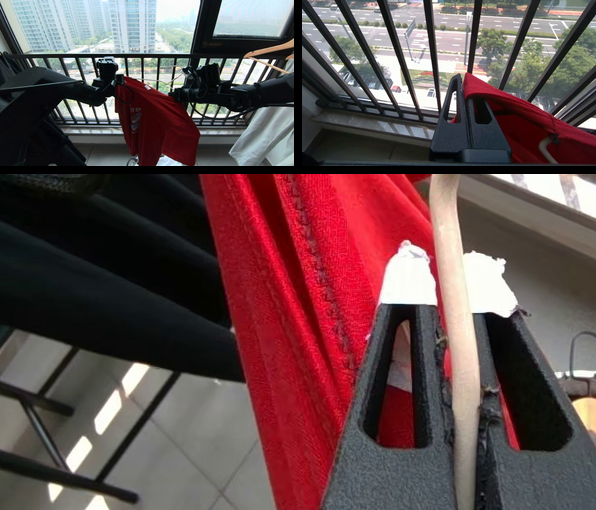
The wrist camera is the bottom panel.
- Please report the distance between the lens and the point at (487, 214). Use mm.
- 1297 millimetres
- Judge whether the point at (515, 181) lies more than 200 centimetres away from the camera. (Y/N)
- N
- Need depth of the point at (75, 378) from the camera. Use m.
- 1.932 metres
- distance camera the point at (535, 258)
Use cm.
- 121.2 centimetres
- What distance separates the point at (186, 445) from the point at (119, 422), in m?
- 0.263 metres
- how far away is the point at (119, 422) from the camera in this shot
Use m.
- 1.764 metres
